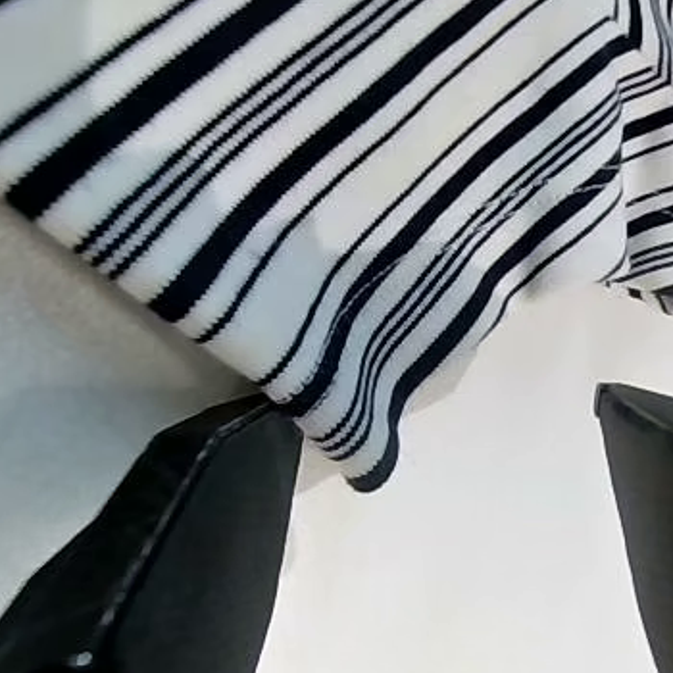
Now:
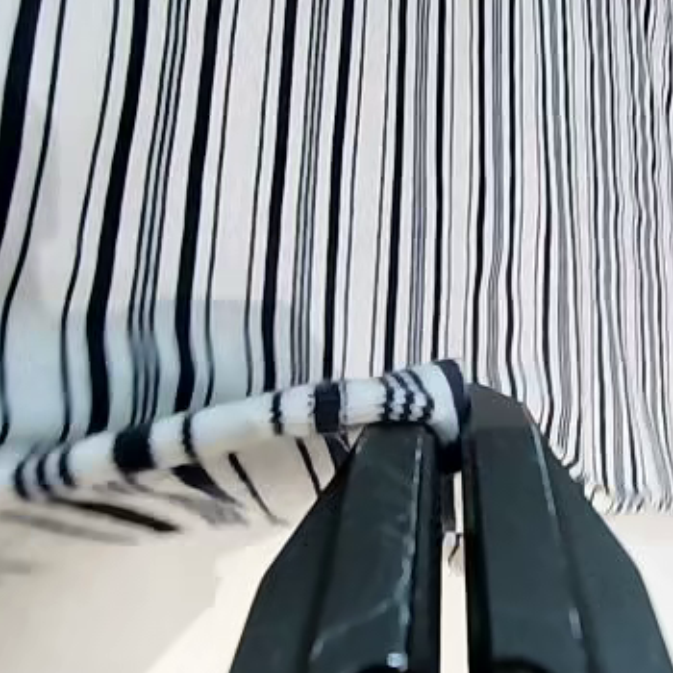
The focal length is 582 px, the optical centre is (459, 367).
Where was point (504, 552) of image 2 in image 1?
on the gripper
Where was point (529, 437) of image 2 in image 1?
on the gripper
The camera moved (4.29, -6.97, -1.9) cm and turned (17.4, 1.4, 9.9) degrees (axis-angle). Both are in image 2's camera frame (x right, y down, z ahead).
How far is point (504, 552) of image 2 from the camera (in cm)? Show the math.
Match in image 1: it moves with the camera, so can't triangulate
Depth by eye ~ 6.2 cm
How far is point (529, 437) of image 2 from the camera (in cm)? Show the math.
Match in image 1: it moves with the camera, so can't triangulate
Depth by eye ~ 7.8 cm
